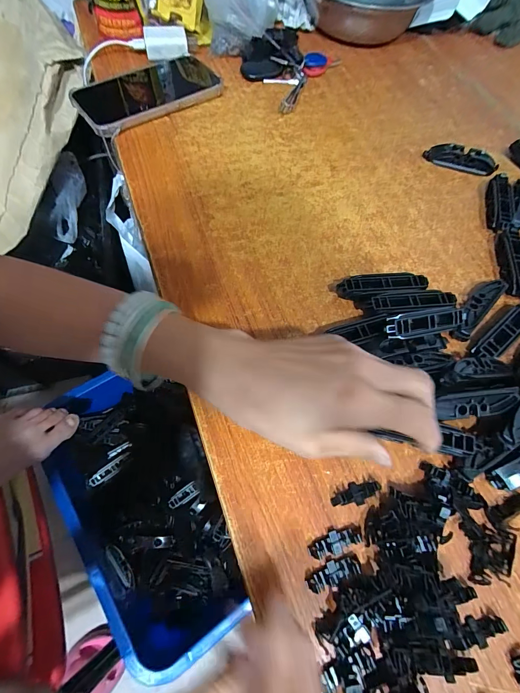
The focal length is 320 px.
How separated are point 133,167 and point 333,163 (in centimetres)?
22.0

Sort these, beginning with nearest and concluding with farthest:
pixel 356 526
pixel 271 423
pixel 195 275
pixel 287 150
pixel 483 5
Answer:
pixel 271 423, pixel 356 526, pixel 195 275, pixel 287 150, pixel 483 5

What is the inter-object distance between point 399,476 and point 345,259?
195mm

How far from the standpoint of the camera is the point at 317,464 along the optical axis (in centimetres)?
22.8

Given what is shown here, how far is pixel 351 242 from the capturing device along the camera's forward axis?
318mm

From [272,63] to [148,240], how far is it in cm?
32.5

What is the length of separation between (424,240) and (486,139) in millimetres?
209

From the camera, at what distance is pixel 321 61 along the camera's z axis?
0.424 m

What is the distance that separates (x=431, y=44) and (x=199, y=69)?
35.3 cm

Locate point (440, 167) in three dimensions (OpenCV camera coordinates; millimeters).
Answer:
(209, -207, 370)

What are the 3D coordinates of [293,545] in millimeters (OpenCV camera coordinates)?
(22, 128, 206)

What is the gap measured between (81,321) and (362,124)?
404 millimetres

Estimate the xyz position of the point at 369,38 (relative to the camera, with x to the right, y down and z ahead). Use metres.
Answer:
(0.155, -0.436, 0.453)

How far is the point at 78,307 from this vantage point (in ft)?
0.663

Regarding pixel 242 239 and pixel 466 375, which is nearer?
pixel 466 375

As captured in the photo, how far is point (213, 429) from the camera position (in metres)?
0.233

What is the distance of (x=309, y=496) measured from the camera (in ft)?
0.717

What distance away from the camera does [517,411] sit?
0.719ft

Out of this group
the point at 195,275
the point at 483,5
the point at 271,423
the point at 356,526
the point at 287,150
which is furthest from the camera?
the point at 483,5

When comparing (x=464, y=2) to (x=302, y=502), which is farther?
(x=464, y=2)

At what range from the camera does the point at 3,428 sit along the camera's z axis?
392mm

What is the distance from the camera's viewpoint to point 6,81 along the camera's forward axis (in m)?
0.571
